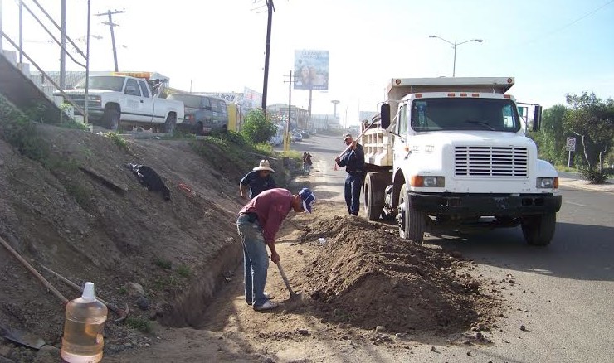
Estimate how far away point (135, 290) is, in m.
6.273
